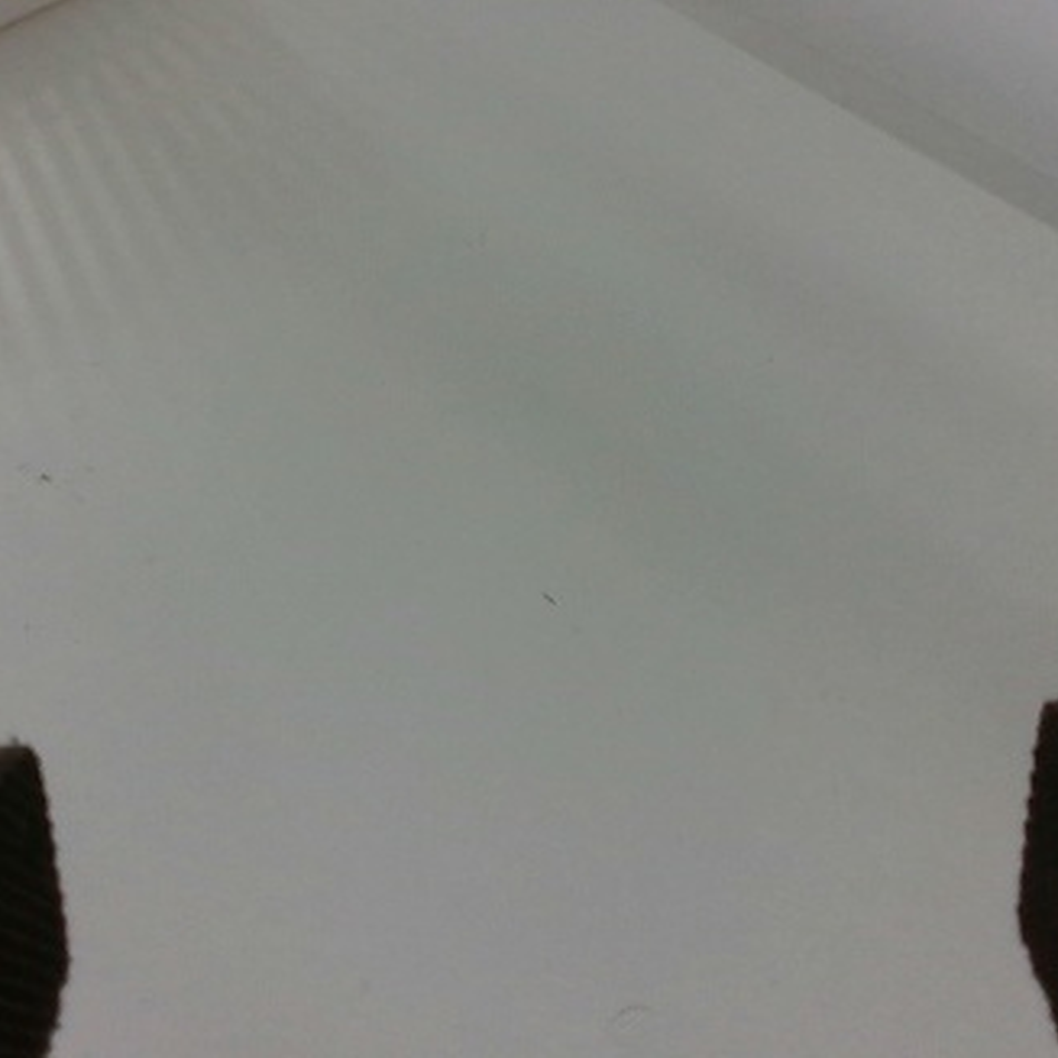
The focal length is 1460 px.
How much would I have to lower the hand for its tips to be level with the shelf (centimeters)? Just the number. 33.2
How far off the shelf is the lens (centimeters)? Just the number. 44.8
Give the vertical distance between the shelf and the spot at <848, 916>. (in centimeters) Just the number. 0.0
